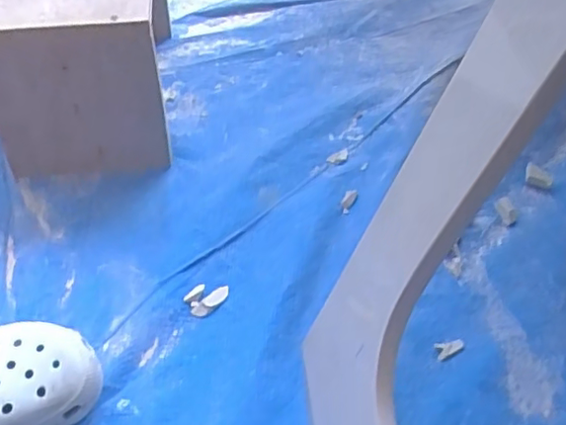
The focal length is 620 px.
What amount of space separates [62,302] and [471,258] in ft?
1.494

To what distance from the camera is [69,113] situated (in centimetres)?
71.3

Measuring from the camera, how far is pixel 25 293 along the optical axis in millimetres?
672

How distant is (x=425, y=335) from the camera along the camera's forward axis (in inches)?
25.63

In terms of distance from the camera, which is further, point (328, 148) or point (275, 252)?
point (328, 148)

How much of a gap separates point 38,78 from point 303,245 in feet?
1.148

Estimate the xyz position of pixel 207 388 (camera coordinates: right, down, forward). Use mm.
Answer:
(-71, 166, 582)

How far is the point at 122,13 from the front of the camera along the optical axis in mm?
658

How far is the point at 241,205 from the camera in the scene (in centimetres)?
74.9

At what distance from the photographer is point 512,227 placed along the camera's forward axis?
2.473 feet

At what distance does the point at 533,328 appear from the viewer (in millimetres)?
649

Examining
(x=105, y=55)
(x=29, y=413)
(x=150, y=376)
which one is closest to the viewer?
(x=29, y=413)

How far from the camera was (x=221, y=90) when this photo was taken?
930mm

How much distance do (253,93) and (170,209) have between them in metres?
0.271

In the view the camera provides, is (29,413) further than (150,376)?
No

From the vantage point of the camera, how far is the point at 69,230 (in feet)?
2.340

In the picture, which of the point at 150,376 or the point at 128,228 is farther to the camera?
the point at 128,228

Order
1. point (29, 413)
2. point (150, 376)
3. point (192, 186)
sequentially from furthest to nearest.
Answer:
1. point (192, 186)
2. point (150, 376)
3. point (29, 413)

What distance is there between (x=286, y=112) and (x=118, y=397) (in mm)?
483

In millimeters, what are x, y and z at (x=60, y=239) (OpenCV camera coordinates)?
(-255, 31, 708)

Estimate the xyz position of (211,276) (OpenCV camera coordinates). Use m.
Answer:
(-0.078, 0.069, 0.675)

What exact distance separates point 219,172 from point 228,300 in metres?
0.196

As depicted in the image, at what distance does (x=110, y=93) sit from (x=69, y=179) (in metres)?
0.145
